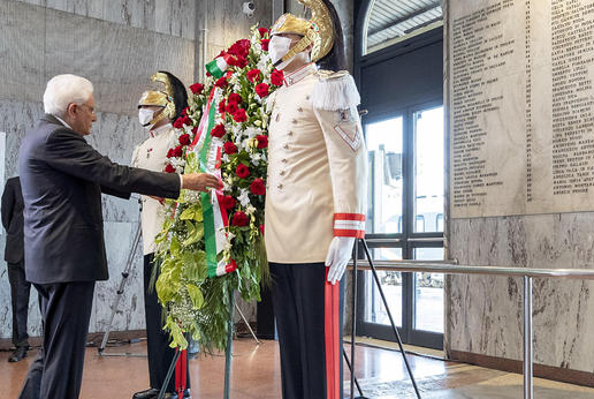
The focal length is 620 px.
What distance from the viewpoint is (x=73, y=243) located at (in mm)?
2624

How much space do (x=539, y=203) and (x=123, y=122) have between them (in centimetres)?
436

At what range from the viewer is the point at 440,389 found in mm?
4276

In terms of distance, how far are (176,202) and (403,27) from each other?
4.43 meters

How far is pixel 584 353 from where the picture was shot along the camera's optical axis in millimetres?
4419

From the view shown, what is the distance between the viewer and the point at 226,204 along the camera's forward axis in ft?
8.68

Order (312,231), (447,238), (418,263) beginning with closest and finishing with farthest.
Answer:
(312,231)
(418,263)
(447,238)

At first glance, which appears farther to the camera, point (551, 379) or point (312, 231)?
point (551, 379)

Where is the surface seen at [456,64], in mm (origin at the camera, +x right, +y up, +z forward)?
(1399, 1187, 5517)

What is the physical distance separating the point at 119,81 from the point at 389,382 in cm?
438

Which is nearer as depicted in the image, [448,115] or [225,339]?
[225,339]

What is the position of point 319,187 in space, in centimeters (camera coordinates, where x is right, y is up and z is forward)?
(9, 5, 238)

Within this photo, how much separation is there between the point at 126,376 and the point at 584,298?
11.1 ft

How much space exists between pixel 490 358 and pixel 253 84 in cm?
343

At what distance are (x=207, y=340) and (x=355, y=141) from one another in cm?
112

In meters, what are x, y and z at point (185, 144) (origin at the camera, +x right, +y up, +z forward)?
(-0.56, 0.28, 3.15)

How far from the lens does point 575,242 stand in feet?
14.8

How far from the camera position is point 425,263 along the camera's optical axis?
3687 millimetres

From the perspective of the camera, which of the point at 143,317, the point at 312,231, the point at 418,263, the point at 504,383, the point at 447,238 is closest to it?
the point at 312,231

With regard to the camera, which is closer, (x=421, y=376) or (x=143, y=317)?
(x=421, y=376)

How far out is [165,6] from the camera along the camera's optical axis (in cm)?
718

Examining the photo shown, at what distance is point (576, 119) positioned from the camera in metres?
4.55

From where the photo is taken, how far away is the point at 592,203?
4407mm
